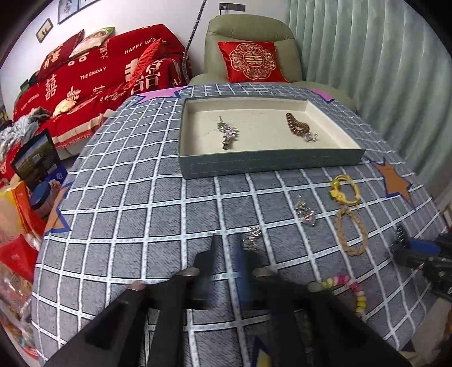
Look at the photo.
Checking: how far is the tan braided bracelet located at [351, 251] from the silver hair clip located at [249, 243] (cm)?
11.2 cm

